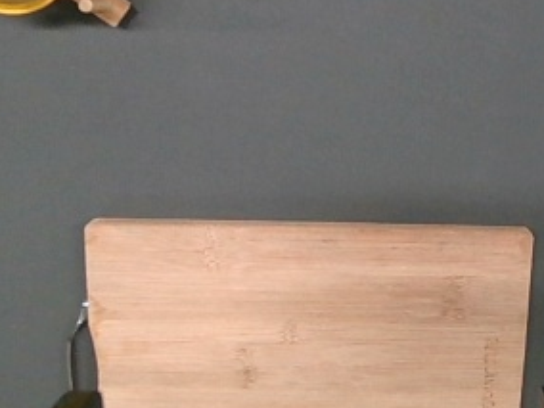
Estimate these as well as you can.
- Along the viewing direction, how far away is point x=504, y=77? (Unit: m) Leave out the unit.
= 0.521
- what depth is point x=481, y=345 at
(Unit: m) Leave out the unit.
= 0.560
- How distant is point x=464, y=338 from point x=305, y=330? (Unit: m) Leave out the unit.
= 0.121
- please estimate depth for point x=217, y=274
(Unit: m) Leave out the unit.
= 0.565
